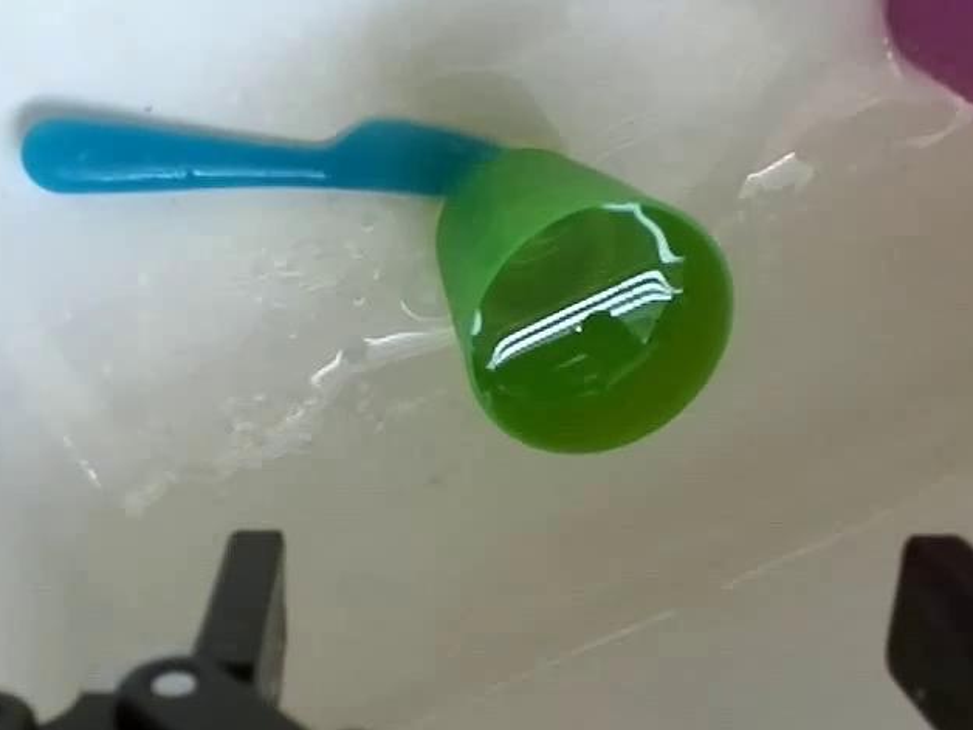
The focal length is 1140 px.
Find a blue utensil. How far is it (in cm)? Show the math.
Location: (89, 157)
Opposite edges: (22, 153), (485, 159)
Span in pixels = sqrt((485 - 22)**2 + (159 - 153)**2) = 463 px
Physical span ~ 14.4 cm
Distance from the camera = focal length * physical span / span in pixels = 1140 * 14.4 / 463 = 35.5 cm
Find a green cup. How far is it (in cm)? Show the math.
Location: (584, 270)
Opposite edges: (507, 432), (629, 188)
Span in pixels = sqrt((629 - 507)**2 + (432 - 188)**2) = 273 px
Physical span ~ 7.6 cm
Distance from the camera = focal length * physical span / span in pixels = 1140 * 7.6 / 273 = 31.7 cm
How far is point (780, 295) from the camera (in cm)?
40.7
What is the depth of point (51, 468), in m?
0.40
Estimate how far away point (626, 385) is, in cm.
32.9
